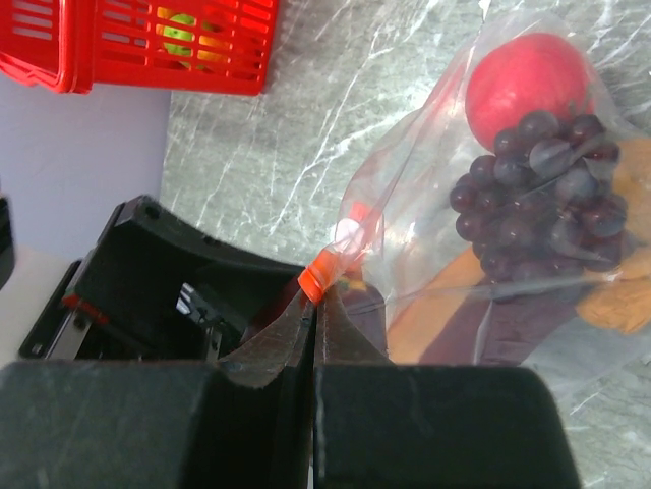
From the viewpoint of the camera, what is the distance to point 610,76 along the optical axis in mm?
287

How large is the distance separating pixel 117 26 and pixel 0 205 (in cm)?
28.5

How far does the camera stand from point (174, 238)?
0.647 feet

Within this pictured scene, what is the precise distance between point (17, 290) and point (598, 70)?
0.377 m

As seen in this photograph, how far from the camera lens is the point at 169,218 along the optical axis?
0.668 feet

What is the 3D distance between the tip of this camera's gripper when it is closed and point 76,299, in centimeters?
10.0

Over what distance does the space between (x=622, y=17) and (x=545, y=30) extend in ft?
0.160

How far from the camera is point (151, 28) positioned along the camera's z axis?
376 millimetres

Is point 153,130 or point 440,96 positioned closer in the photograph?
point 440,96

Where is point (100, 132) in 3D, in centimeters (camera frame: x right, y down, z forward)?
(-38.1, -17.9, 64.7)

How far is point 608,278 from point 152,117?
0.706 meters

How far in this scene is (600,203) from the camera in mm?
236

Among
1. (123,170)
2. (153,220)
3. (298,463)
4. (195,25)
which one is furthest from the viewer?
(123,170)

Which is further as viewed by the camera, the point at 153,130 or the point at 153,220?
the point at 153,130

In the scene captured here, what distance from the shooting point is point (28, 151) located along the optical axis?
0.588 meters

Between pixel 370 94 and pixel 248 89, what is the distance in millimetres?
169

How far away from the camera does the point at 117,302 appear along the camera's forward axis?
17.6 centimetres

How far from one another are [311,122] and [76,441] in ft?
1.553

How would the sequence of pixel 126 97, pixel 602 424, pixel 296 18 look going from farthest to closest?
pixel 126 97 → pixel 296 18 → pixel 602 424

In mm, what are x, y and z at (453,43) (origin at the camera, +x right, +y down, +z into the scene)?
(109, -180, 359)

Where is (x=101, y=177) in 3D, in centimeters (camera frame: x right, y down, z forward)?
(-39.5, -11.0, 67.6)

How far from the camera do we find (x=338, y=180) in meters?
0.459

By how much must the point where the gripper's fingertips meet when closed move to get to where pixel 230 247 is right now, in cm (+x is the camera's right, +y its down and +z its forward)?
(-5.0, -1.6, 6.5)

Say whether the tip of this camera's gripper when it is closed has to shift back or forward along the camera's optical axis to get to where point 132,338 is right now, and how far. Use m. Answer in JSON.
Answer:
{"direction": "forward", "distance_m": 0.030}

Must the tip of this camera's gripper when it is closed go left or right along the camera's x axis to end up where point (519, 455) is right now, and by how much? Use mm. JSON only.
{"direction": "right", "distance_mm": 19}

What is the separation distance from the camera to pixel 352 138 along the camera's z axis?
1.444 feet

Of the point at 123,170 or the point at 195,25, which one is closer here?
the point at 195,25
